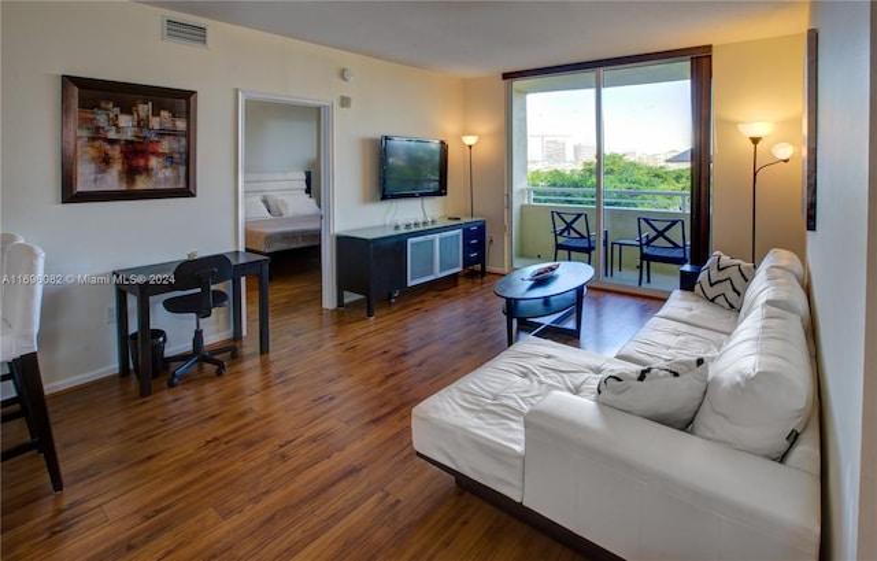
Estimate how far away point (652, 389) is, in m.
1.70
